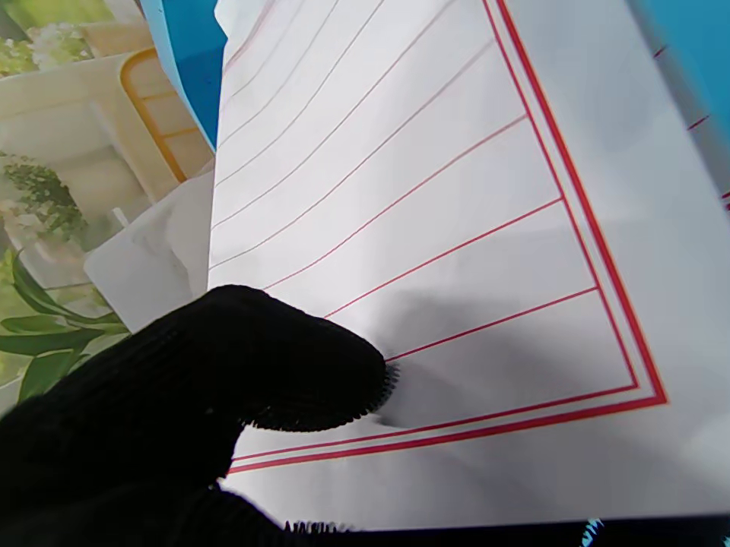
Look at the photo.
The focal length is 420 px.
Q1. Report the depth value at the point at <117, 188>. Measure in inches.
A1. 20

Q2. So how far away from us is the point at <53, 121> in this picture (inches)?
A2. 20

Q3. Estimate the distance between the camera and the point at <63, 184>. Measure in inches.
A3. 19

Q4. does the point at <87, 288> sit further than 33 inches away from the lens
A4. No

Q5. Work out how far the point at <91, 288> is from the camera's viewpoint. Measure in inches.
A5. 19

